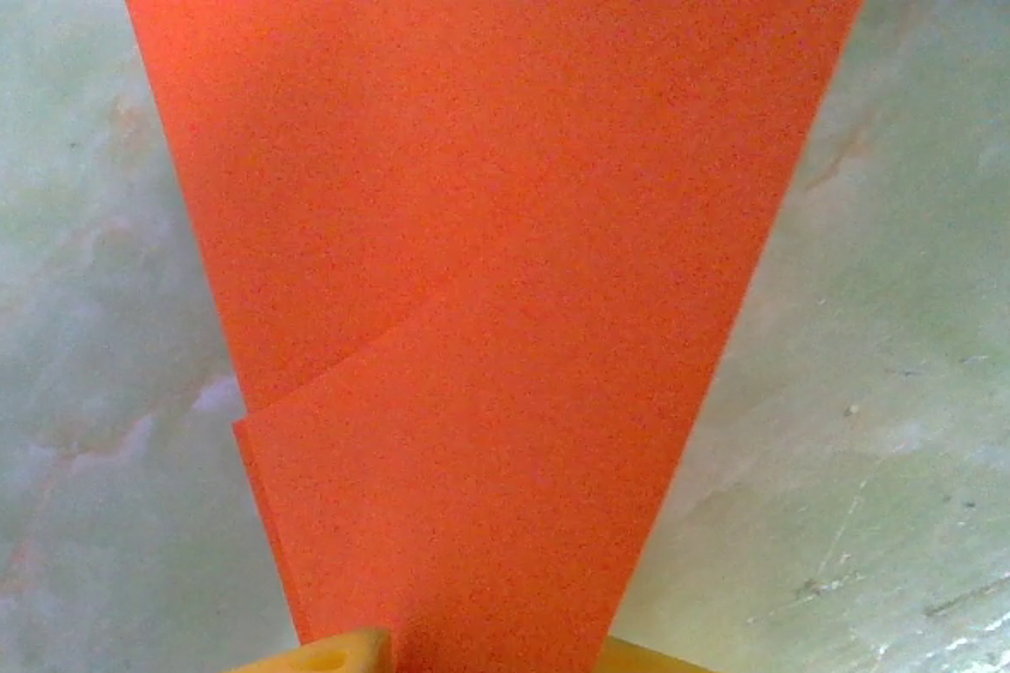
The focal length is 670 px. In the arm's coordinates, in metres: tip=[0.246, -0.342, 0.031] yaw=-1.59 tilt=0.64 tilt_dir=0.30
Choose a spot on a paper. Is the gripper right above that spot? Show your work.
Paper: pixel (480, 343)
Where the gripper would land: (470, 620)
Gap right in the image ~ 0.000 m
Gap up in the image ~ 0.040 m
Image right, in the arm's axes = (cos(yaw), sin(yaw)) = (cos(-1.59), sin(-1.59)) = (-0.019, -1.000)
Image up, in the arm's axes = (-sin(yaw), cos(yaw)) = (1.000, -0.019)
Move = gap right * image right + gap up * image up = 0.000 * (-0.019, -1.000) + 0.040 * (1.000, -0.019) = (0.040, -0.001) m
Goal = tip + move = (0.246, -0.342) + (0.040, -0.001) = (0.286, -0.343) m
Length of the move = sqrt(0.040**2 + (-0.001)**2) = 0.040 m
Lined up (within 0.02 m)? 0.040 >= 0.02, so no
